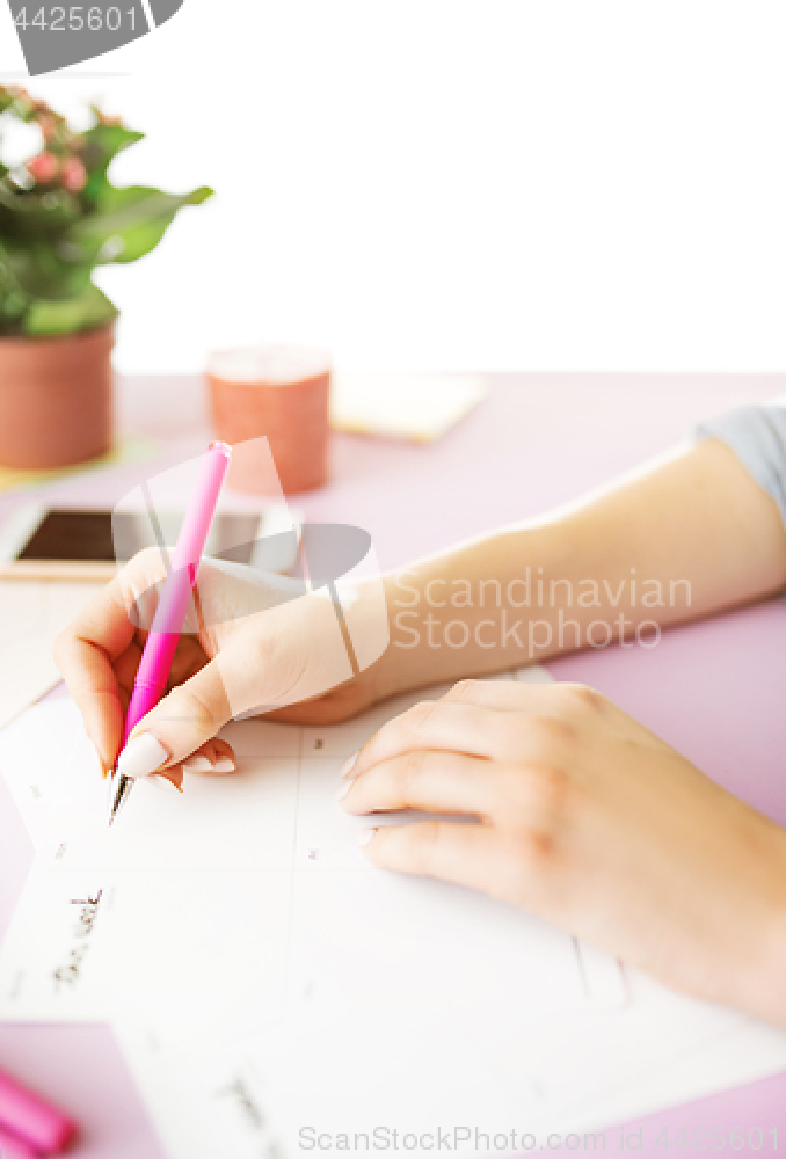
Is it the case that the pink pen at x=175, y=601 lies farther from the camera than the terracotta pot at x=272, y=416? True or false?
False

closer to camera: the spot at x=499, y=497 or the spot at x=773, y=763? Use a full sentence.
Weighing the spot at x=499, y=497 against the spot at x=773, y=763 for camera distance, the nearer is the spot at x=773, y=763.

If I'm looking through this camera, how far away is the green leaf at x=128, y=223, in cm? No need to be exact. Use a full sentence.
Seen from the camera, the green leaf at x=128, y=223 lies at a depth of 67 cm.

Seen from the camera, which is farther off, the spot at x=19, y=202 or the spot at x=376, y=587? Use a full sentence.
Given the spot at x=19, y=202 and the spot at x=376, y=587, the farther one from the lens is the spot at x=19, y=202.

